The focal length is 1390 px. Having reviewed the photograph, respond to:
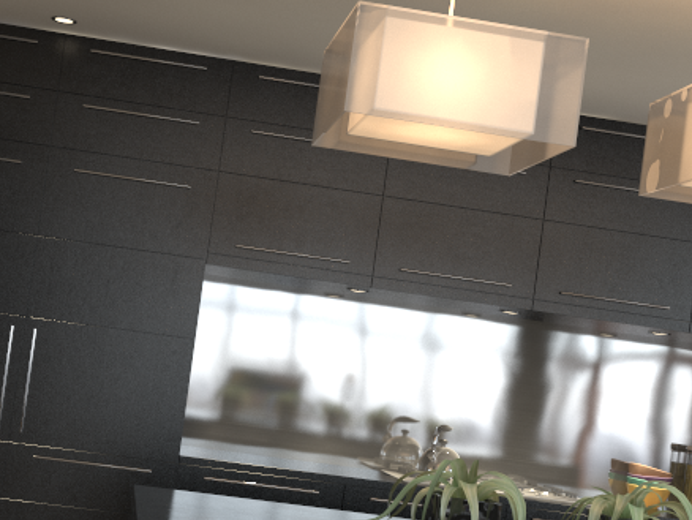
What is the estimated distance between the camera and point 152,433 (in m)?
5.81

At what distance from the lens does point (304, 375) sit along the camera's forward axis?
6.63 meters

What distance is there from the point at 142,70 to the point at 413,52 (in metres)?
2.91

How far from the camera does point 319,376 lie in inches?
261

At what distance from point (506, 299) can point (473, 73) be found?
2.96 meters

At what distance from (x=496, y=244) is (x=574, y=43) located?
2876mm

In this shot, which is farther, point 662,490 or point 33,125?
point 662,490

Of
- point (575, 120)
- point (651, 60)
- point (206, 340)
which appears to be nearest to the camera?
point (575, 120)

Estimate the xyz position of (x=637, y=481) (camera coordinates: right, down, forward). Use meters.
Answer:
(1.38, 1.05, 6.66)

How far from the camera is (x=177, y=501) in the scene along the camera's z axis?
3.60m

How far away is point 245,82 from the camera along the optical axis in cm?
597

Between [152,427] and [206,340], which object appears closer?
[152,427]

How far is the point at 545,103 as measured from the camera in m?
3.24

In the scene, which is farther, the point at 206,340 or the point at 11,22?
the point at 206,340

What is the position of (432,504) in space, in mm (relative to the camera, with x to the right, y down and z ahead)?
(192, 549, 3120)

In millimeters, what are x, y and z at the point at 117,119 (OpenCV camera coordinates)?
(-965, -593, 5872)

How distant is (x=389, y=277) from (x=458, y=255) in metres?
0.32

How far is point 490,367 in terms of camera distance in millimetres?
6776

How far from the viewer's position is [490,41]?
127 inches

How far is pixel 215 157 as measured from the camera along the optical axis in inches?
234

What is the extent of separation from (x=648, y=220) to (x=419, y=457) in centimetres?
156

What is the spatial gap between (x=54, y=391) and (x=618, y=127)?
270cm

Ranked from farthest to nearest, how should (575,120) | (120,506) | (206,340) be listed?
1. (206,340)
2. (120,506)
3. (575,120)
